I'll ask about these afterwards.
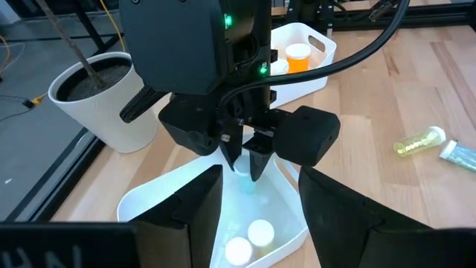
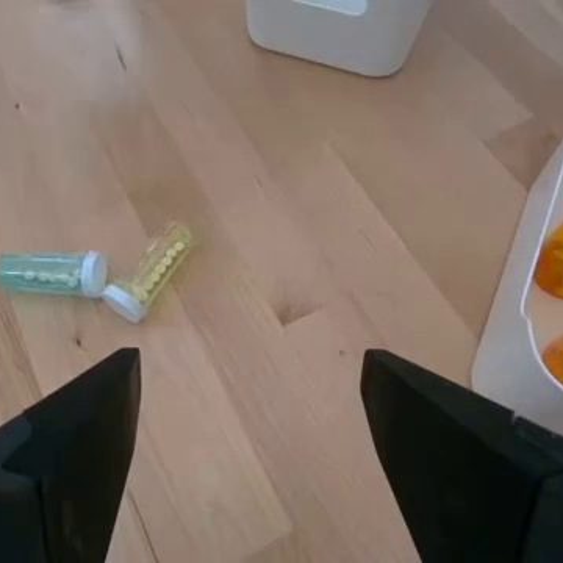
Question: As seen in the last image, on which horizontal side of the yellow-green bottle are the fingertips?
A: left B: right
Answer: B: right

